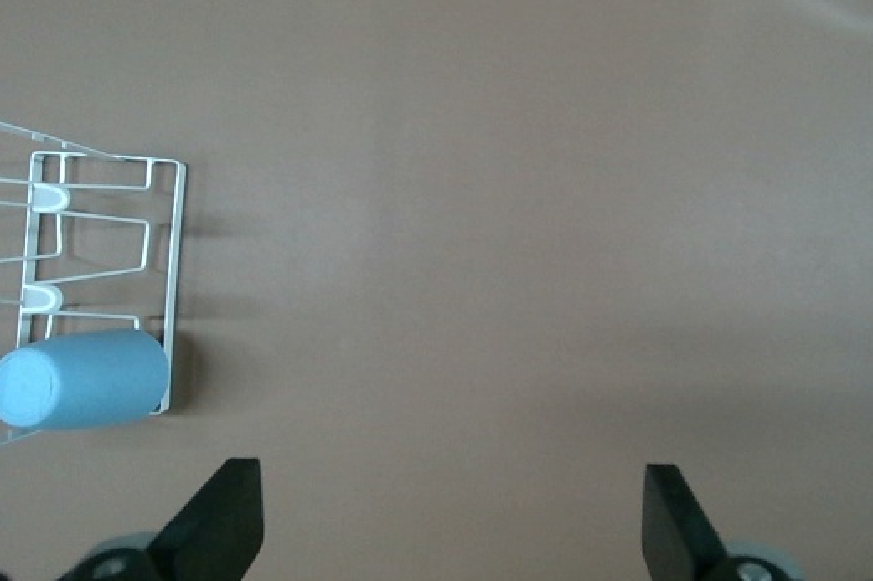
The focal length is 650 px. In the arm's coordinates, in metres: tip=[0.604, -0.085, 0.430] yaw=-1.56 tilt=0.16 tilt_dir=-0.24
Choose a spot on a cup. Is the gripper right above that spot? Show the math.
Cup: at (79, 379)
Going straight down, the gripper lands at: (466, 355)
Gap right in the picture ≈ -0.265 m
Gap up in the picture ≈ 0.000 m
Picture right, in the arm's axes = (cos(yaw), sin(yaw)) = (cos(-1.56), sin(-1.56)) = (0.011, -1.000)
Picture up, in the arm's axes = (-sin(yaw), cos(yaw)) = (1.000, 0.011)
Move = gap right × picture right + gap up × picture up = -0.265 × (0.011, -1.000) + 0.000 × (1.000, 0.011) = (-0.003, 0.265) m
New position = tip + move = (0.604, -0.085) + (-0.003, 0.265) = (0.601, 0.180) m
Length of the move = √((-0.003)² + 0.265²) = 0.265 m
Lined up (within 0.02 m)? 0.265 ≥ 0.02, so no
